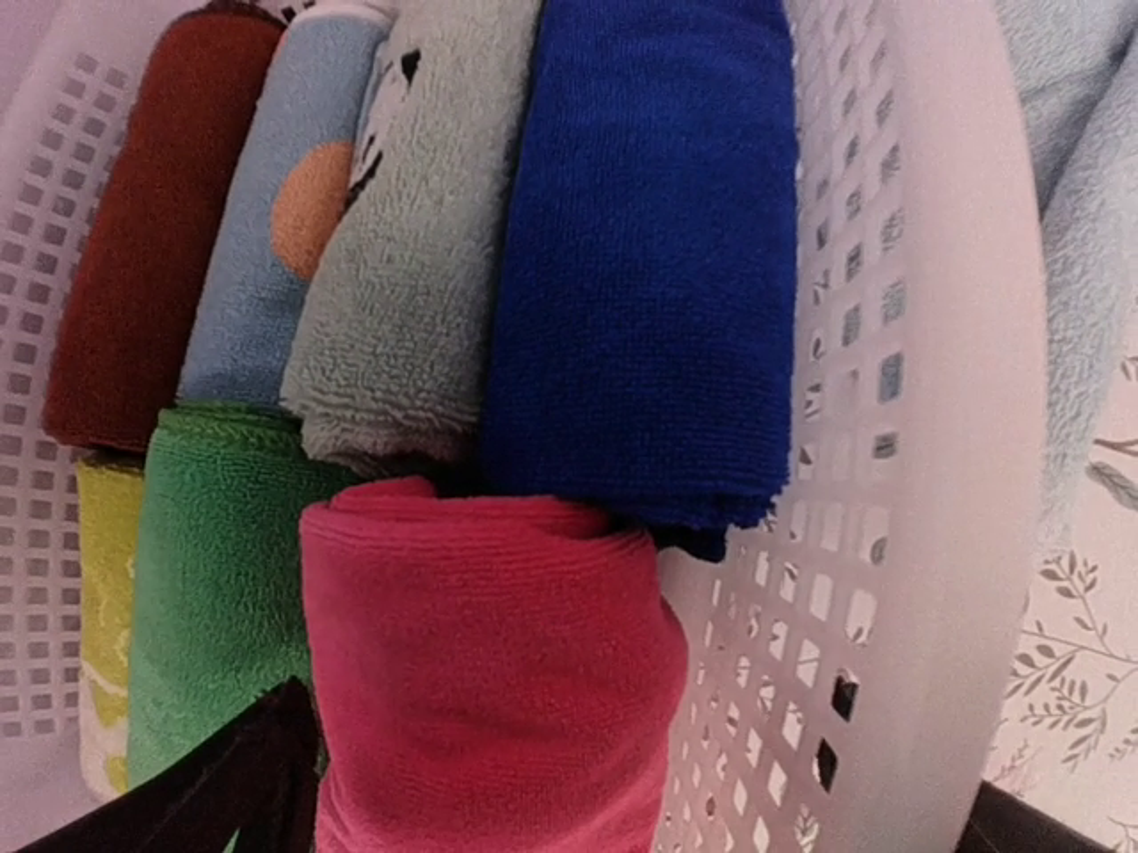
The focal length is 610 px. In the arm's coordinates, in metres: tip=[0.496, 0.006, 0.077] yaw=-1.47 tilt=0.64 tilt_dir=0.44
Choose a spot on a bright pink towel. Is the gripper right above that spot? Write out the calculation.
Bright pink towel: at (480, 685)
Going straight down, the gripper lands at: (565, 724)
Gap right in the picture ~ -0.013 m
Gap up in the picture ~ 0.008 m
Picture right, in the arm's axes = (cos(yaw), sin(yaw)) = (cos(-1.47), sin(-1.47)) = (0.101, -0.995)
Picture up, in the arm's axes = (-sin(yaw), cos(yaw)) = (0.995, 0.101)
Move = gap right * picture right + gap up * picture up = -0.013 * (0.101, -0.995) + 0.008 * (0.995, 0.101) = (0.007, 0.014) m
Target = tip + move = (0.496, 0.006) + (0.007, 0.014) = (0.503, 0.020) m
Distance to move = sqrt(0.007**2 + 0.014**2) = 0.016 m
Lined up (within 0.02 m)? 0.016 < 0.02, so yes
